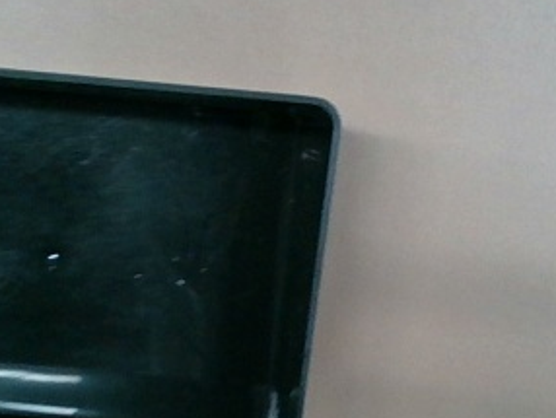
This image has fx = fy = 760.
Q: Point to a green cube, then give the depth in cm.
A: Not found
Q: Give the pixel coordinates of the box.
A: column 308, row 277
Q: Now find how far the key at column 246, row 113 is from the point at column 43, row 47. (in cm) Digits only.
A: Not in frame
